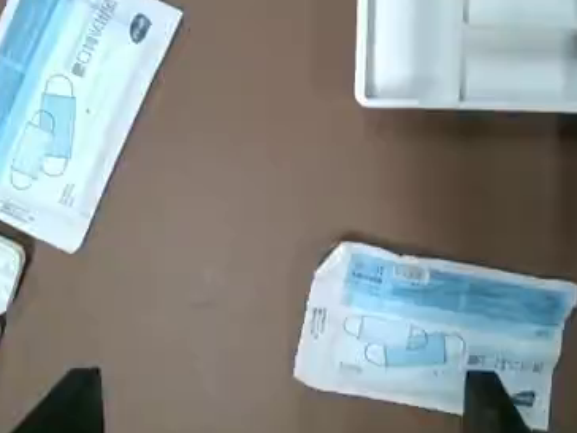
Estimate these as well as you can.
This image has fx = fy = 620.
What's the distance from my viewpoint to the partition at <496, 24>? Round it. Don't use digits.
fifty-three centimetres
What's the 3D distance the partition at <496, 24> to the spot at <385, 65>? Round it. Don't use digits.
eleven centimetres
What's the distance from my viewpoint to the spot at <454, 203>? Round it. Don't use digits.
fifty-six centimetres
please estimate depth for the spot at <406, 371>
Round it. Don't use digits.
fifty-eight centimetres
camera to the spot at <232, 226> distance pls
Round it. Don't use digits.
fifty-eight centimetres
distance the spot at <119, 3> and the spot at <232, 226>
Round it. Don't use digits.
twenty-two centimetres
